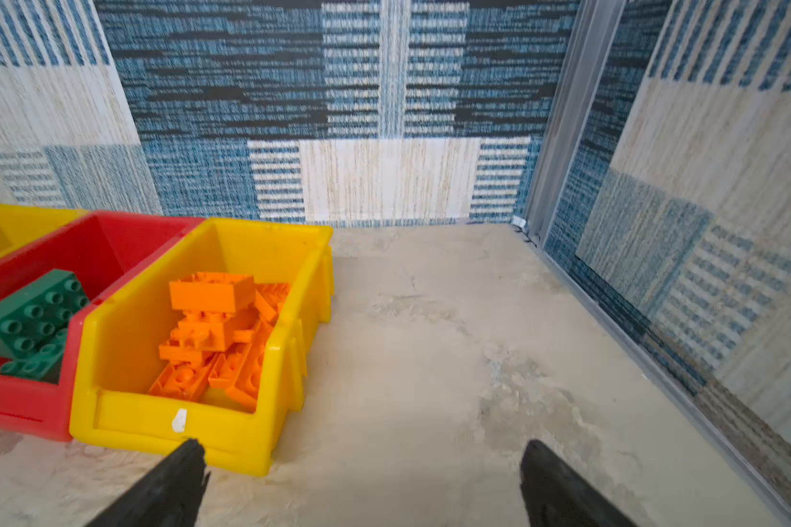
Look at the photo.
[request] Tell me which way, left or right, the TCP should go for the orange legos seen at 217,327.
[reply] left
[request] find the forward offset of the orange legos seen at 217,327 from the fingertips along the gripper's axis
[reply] Looks like 12 centimetres.
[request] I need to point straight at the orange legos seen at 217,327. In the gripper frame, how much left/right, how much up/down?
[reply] It's 10 centimetres left and 4 centimetres down.
